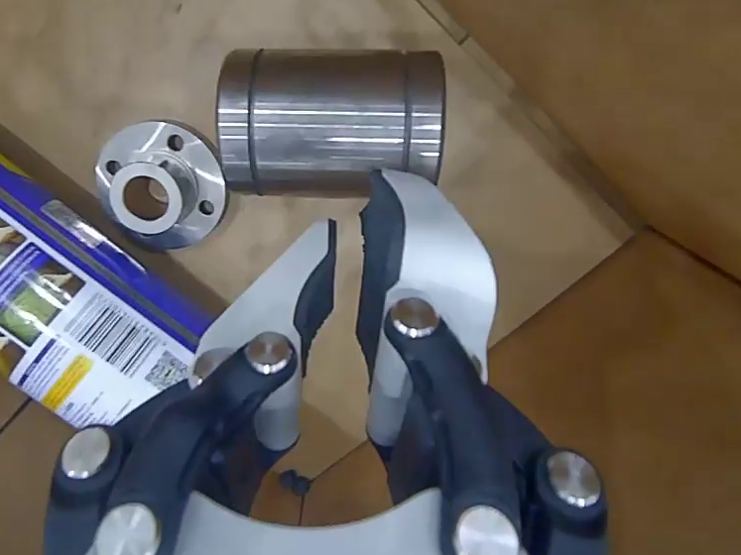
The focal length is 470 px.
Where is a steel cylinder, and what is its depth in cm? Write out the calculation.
Location: (303, 122)
Edges: (216, 122), (444, 122)
Span in the image = 444 − 216 = 228 px
Actual span ≈ 6.7 cm
Depth = focal length × actual span ÷ span in the image = 470 × 6.7 ÷ 228 = 13.8 cm
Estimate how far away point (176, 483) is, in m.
0.064
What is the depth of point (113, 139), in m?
0.198
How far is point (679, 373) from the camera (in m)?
0.143
